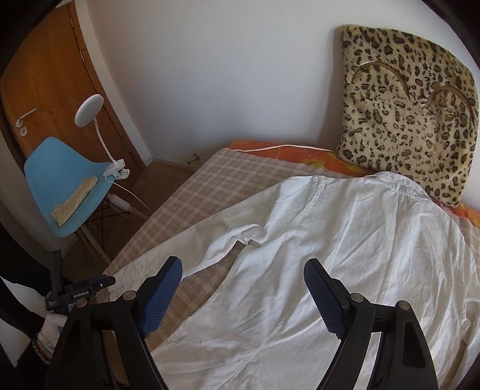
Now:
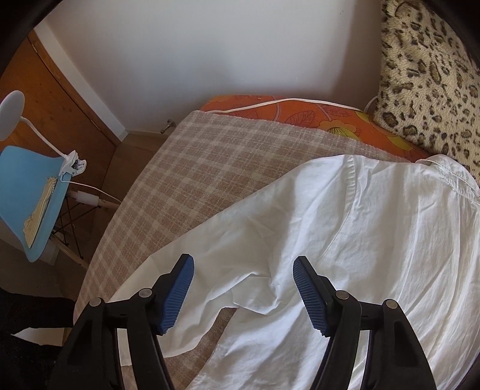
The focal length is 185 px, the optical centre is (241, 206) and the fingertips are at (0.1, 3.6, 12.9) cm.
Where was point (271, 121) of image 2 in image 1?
[273, 158]
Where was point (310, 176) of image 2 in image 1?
[290, 183]
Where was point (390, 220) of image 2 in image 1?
[335, 205]
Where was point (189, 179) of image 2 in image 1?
[220, 187]
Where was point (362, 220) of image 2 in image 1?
[318, 206]
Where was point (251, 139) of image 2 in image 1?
[260, 168]
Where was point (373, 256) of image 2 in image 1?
[323, 222]
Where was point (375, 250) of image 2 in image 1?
[325, 219]
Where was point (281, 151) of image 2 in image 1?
[276, 175]
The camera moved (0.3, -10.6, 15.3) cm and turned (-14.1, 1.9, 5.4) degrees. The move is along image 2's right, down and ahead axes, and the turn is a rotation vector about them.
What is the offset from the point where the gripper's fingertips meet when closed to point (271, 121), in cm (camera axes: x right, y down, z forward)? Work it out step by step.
Match in image 1: (273, 158)
Lens distortion: too large to triangulate
Estimated depth ≈ 26.9 cm
Right of the camera ≈ 4.8 cm
Down from the camera ≈ -13.7 cm
From the fingertips = (right, down, depth) − fingertips = (4.8, -13.7, 26.9) − (0.1, 3.6, 12.9) = (4.7, -17.3, 14.0) cm
Between the fingers? no
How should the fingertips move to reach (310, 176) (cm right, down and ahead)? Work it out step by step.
Match in image 1: (290, 183)
Lens distortion: small
With the camera's turn undone = (290, 183) rotated by (14.1, -1.9, -5.4) degrees = (282, 130)
Disparity in y = 130 − 176 = -46 px
Pixels from centre = 130 − 206 = -76 px
Depth = (focal length × move down − pixels from centre × move ahead) ÷ disparity = (185 × (-10.6) − (-76) × 15.3) ÷ (-46) = (-1961 − (-1162.8)) ÷ (-46) = -798.2 ÷ (-46) = 17.4 cm
Right of the camera ≈ 6.9 cm
Down from the camera ≈ -3.1 cm
From the fingertips = (right, down, depth) − fingertips = (6.9, -3.1, 17.4) − (0.1, 3.6, 12.9) = (6.8, -6.7, 4.5) cm
Between the fingers? no
